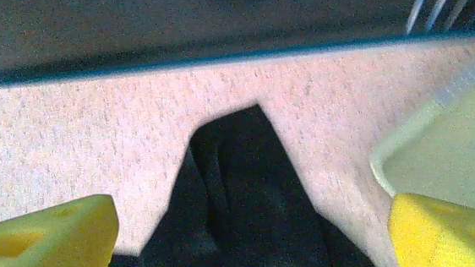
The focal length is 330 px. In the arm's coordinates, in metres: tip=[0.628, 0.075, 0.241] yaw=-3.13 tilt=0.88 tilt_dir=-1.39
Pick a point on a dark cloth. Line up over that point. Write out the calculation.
Dark cloth: at (241, 224)
Spot straight below the gripper: (303, 223)
Offset right in the picture ≈ -0.056 m
Offset up in the picture ≈ 0.000 m
Picture right, in the arm's axes = (cos(yaw), sin(yaw)) = (cos(-3.13), sin(-3.13)) = (-1.000, -0.012)
Picture up, in the arm's axes = (-sin(yaw), cos(yaw)) = (0.012, -1.000)
Move = offset right × picture right + offset up × picture up = -0.056 × (-1.000, -0.012) + 0.000 × (0.012, -1.000) = (0.056, 0.001) m
Target = tip + move = (0.628, 0.075) + (0.056, 0.001) = (0.684, 0.076) m
Length of the move = √(0.056² + 0.001²) = 0.056 m
Lined up to begin with (within 0.02 m)? 0.056 ≥ 0.02, so no
